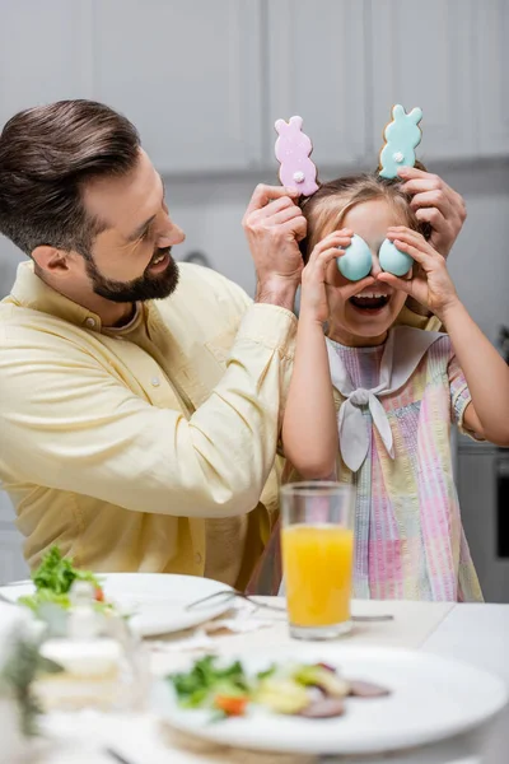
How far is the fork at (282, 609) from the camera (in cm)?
112.7
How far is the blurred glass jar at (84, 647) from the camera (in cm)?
78.7
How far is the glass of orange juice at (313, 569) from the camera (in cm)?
100.0
